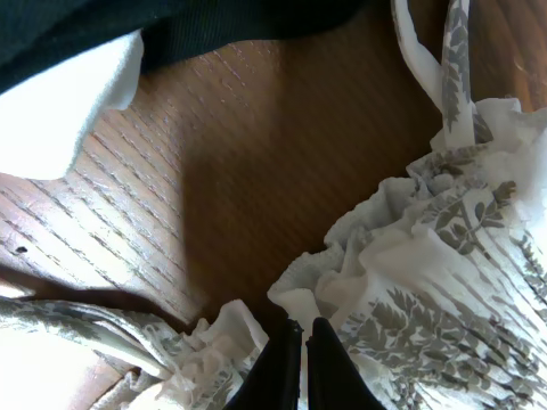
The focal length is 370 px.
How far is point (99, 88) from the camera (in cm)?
7.2
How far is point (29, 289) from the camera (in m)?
0.116
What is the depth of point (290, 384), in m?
0.069
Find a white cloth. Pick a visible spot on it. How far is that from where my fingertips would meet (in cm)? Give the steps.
Where the fingertips would meet: at (295, 336), depth: about 9.5 cm
White cloth: at (17, 137), depth: about 6.7 cm
Forward = object depth - fingertip depth = 6.7 - 9.5 = -2.8 cm
Right of the fingertips: about -5.1 cm
Down from the fingertips: about -4.6 cm
Straight-line distance = sqrt(forward^2 + right^2 + down^2) = sqrt((-2.8)^2 + (-5.1)^2 + (-4.6)^2) = 7.4 cm
